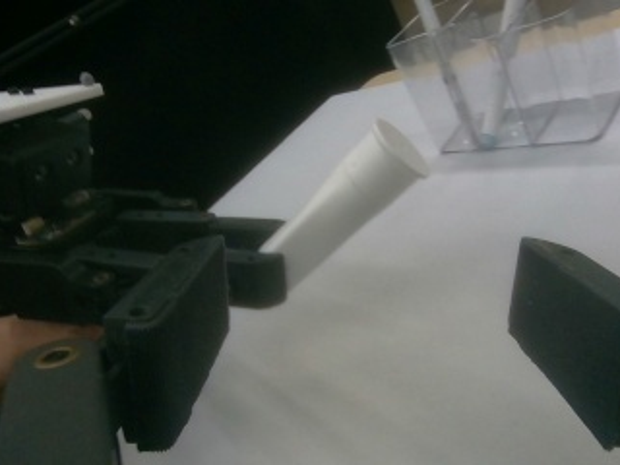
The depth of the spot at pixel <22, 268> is 16.6 centimetres.
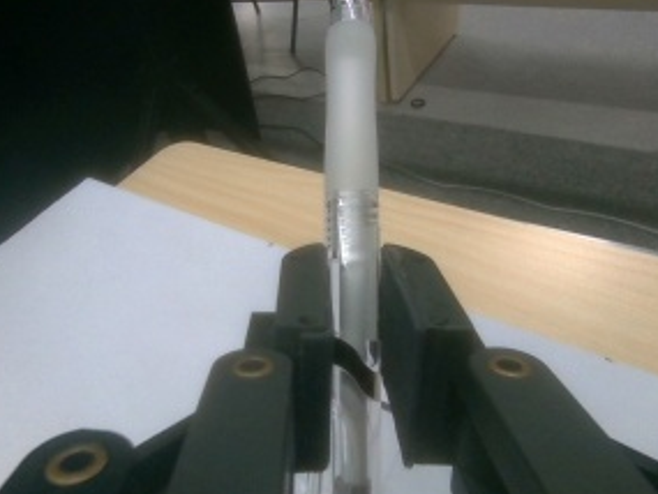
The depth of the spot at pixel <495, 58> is 185.9 centimetres.
